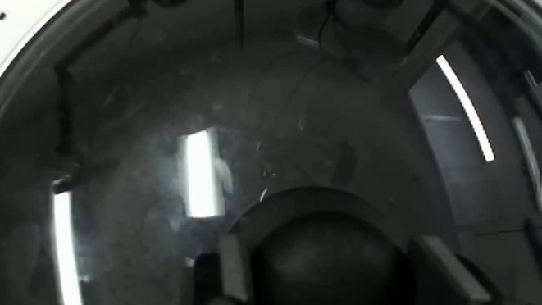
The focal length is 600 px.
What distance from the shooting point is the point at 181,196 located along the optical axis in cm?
21.4

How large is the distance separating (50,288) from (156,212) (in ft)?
0.155

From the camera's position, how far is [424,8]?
23.1cm

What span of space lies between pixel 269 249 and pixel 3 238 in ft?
0.348

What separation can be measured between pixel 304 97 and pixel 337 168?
29 mm

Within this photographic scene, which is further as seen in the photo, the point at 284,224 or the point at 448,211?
the point at 448,211

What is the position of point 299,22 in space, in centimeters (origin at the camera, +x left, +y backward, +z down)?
(-1.0, -23.0, -4.8)

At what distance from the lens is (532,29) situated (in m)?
0.229

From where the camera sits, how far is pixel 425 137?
0.748ft

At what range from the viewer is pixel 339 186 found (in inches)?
8.58

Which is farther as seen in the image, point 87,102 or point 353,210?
point 87,102

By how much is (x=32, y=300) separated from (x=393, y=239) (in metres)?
0.129

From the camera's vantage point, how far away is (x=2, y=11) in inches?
12.05

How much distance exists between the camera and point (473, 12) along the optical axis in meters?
0.230

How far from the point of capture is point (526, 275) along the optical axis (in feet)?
0.725

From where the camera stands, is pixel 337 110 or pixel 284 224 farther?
pixel 337 110

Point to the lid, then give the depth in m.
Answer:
(134,109), 0.221 m

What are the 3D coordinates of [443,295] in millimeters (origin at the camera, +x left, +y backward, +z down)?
(-41, -147, 35)
